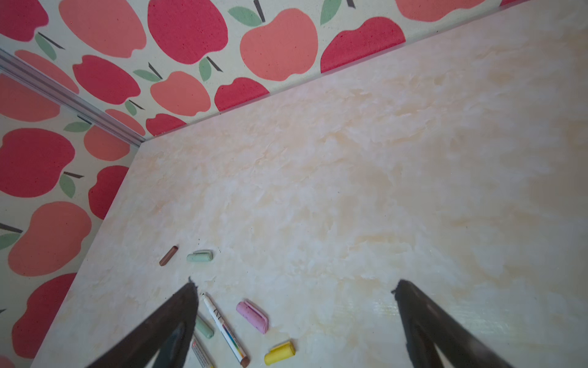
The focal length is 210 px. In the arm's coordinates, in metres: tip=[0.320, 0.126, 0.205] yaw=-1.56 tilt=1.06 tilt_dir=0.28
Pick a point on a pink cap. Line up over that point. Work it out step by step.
Pink cap: pixel (248, 311)
Where the gripper would land: (366, 298)
Offset right in the picture ~ -0.173 m
Offset up in the picture ~ -0.013 m
Picture right, in the arm's axes = (cos(yaw), sin(yaw)) = (cos(-1.56), sin(-1.56)) = (0.011, -1.000)
Picture up, in the arm's axes = (-sin(yaw), cos(yaw)) = (1.000, 0.011)
Move = offset right * picture right + offset up * picture up = -0.173 * (0.011, -1.000) + (-0.013) * (1.000, 0.011) = (-0.015, 0.173) m
New position = tip + move = (0.320, 0.126) + (-0.015, 0.173) = (0.305, 0.299) m
Length of the move = sqrt((-0.015)**2 + 0.173**2) = 0.174 m
Lined up to begin with (within 0.02 m)? 0.174 >= 0.02, so no
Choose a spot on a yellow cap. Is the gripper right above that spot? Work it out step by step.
Yellow cap: pixel (282, 351)
Where the gripper would land: (366, 298)
Offset right in the picture ~ -0.110 m
Offset up in the picture ~ -0.053 m
Picture right, in the arm's axes = (cos(yaw), sin(yaw)) = (cos(-1.56), sin(-1.56)) = (0.011, -1.000)
Picture up, in the arm's axes = (-sin(yaw), cos(yaw)) = (1.000, 0.011)
Move = offset right * picture right + offset up * picture up = -0.110 * (0.011, -1.000) + (-0.053) * (1.000, 0.011) = (-0.054, 0.109) m
New position = tip + move = (0.320, 0.126) + (-0.054, 0.109) = (0.266, 0.235) m
Length of the move = sqrt((-0.054)**2 + 0.109**2) = 0.122 m
Lined up (within 0.02 m)? 0.122 >= 0.02, so no
